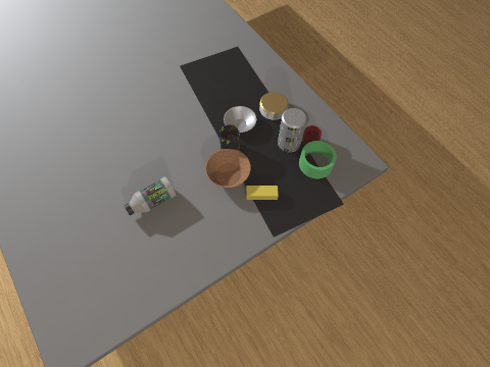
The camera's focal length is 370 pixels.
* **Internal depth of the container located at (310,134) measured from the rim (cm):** 4.0 centimeters
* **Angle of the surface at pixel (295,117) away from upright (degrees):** 90°
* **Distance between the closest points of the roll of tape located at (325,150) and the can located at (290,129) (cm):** 2.0 centimeters
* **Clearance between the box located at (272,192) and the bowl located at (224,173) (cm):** 1.3 centimeters
